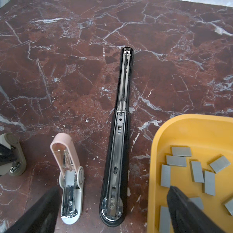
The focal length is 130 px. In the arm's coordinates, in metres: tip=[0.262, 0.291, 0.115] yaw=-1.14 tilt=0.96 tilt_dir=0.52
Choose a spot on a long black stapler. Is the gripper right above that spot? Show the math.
Long black stapler: at (120, 124)
Spot straight below the gripper: (118, 192)
Offset right in the picture ~ 0.005 m
Offset up in the picture ~ 0.086 m
Picture right, in the arm's axes = (cos(yaw), sin(yaw)) = (cos(-1.14), sin(-1.14)) = (0.418, -0.909)
Picture up, in the arm's axes = (-sin(yaw), cos(yaw)) = (0.909, 0.418)
Move = offset right * picture right + offset up * picture up = 0.005 * (0.418, -0.909) + 0.086 * (0.909, 0.418) = (0.080, 0.031) m
New position = tip + move = (0.262, 0.291) + (0.080, 0.031) = (0.342, 0.322) m
Distance to move = sqrt(0.080**2 + 0.031**2) = 0.086 m
Lined up (within 0.02 m)? 0.086 >= 0.02, so no
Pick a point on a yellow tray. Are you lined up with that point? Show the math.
Yellow tray: at (213, 131)
Spot straight below the gripper: (118, 192)
Offset right in the picture ~ 0.125 m
Offset up in the picture ~ 0.065 m
Picture right, in the arm's axes = (cos(yaw), sin(yaw)) = (cos(-1.14), sin(-1.14)) = (0.418, -0.909)
Picture up, in the arm's axes = (-sin(yaw), cos(yaw)) = (0.909, 0.418)
Move = offset right * picture right + offset up * picture up = 0.125 * (0.418, -0.909) + 0.065 * (0.909, 0.418) = (0.111, -0.086) m
New position = tip + move = (0.262, 0.291) + (0.111, -0.086) = (0.373, 0.205) m
Distance to move = sqrt(0.111**2 + (-0.086)**2) = 0.140 m
Lined up (within 0.02 m)? 0.140 >= 0.02, so no
